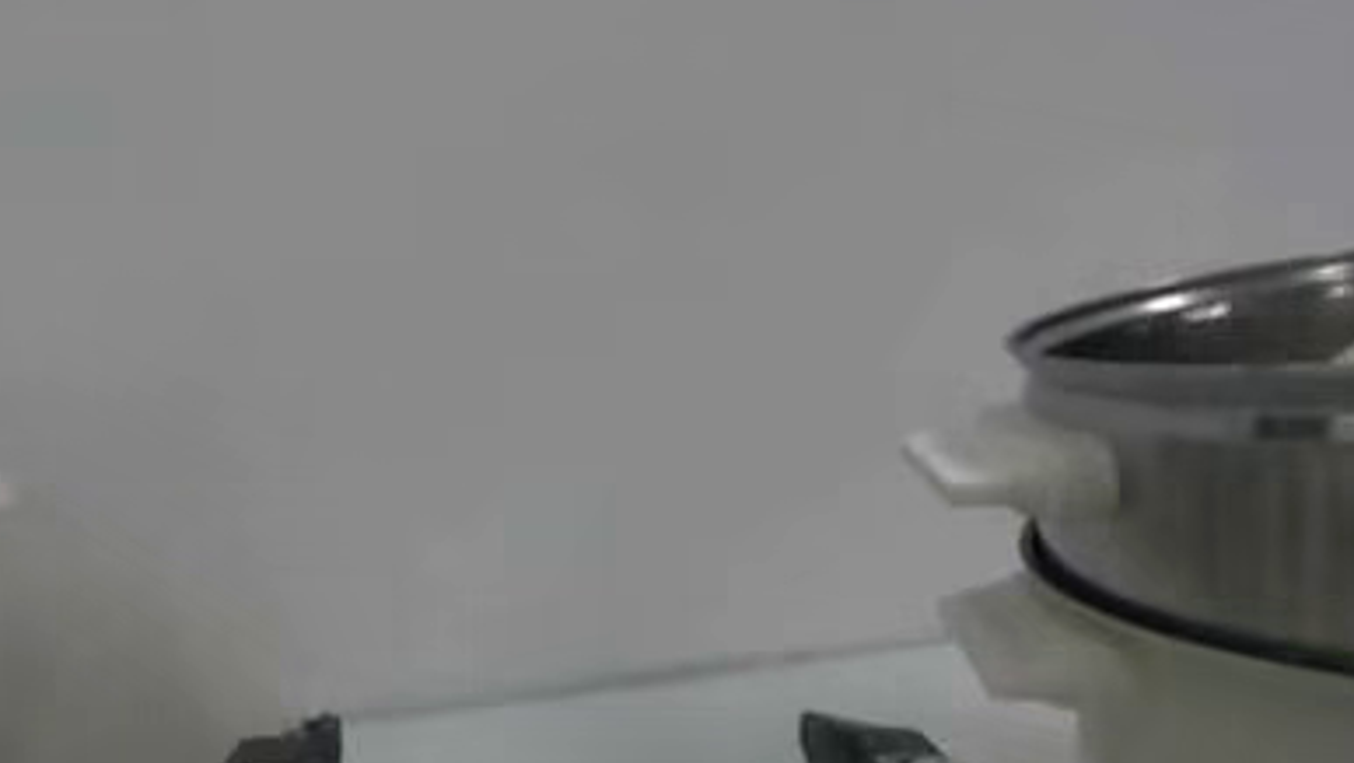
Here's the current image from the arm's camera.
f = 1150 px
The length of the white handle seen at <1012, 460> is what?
6.6 cm.
